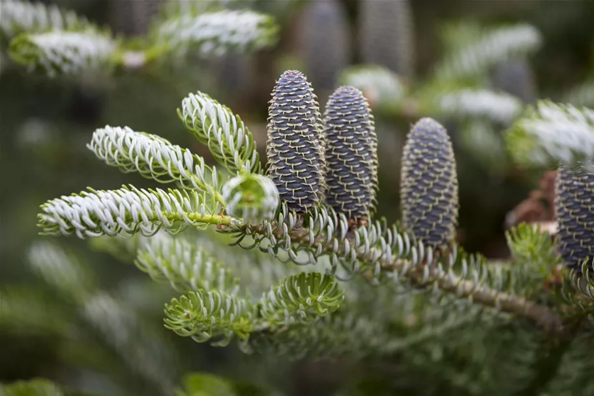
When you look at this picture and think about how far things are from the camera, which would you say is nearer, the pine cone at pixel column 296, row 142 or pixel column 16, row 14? The pine cone at pixel column 296, row 142
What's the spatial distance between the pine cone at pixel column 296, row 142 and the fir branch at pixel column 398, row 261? 3.0 inches
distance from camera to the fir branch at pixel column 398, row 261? 14.5 inches
